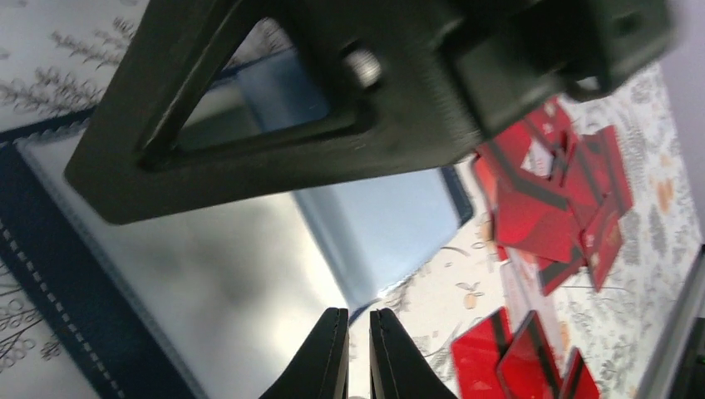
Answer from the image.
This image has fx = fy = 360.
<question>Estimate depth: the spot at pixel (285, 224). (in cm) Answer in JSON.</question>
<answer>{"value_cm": 13.1}</answer>
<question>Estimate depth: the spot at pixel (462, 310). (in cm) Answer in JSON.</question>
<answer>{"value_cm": 18.5}</answer>
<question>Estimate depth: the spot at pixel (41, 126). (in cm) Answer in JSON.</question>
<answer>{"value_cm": 9.3}</answer>
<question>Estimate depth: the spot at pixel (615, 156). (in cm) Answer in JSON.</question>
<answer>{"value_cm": 35.1}</answer>
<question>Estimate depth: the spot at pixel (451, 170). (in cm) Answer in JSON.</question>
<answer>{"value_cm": 18.5}</answer>
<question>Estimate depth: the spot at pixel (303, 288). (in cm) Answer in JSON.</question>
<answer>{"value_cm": 13.2}</answer>
